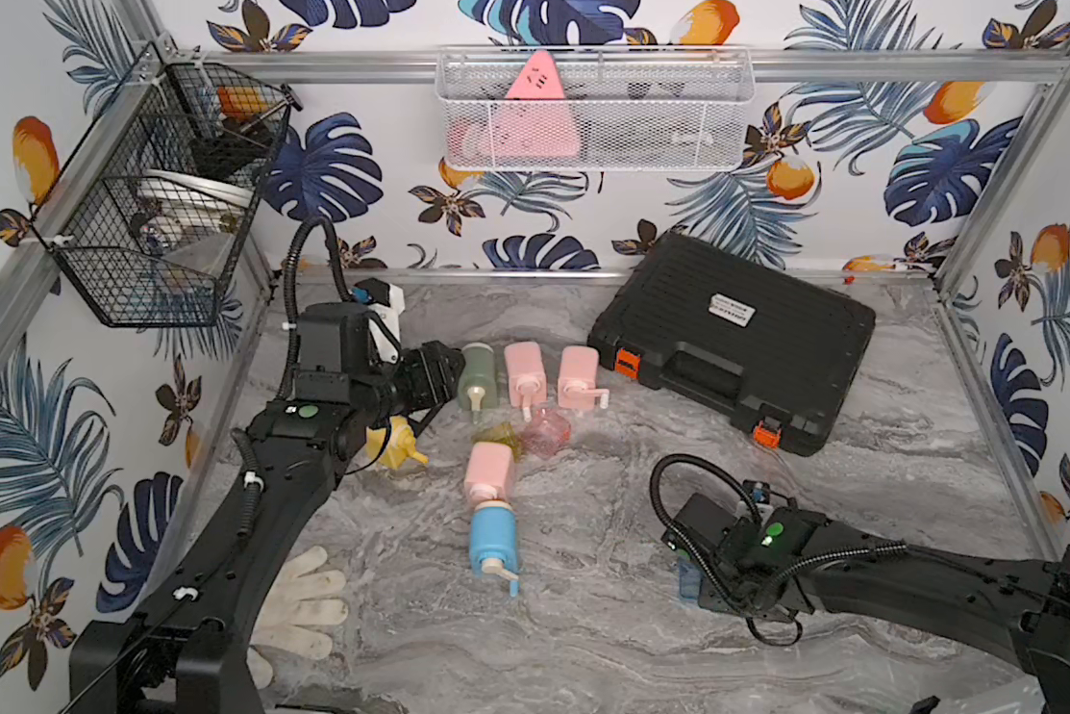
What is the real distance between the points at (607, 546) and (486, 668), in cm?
21.1
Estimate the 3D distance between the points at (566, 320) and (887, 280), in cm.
58.4
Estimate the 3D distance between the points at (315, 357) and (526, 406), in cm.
45.3
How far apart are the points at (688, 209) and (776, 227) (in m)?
0.16
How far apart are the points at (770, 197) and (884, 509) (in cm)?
51.0
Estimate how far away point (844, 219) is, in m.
1.20
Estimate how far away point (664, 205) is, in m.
1.17
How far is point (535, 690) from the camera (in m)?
0.83
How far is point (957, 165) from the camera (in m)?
1.10
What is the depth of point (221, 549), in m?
0.48
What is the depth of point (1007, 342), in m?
1.12
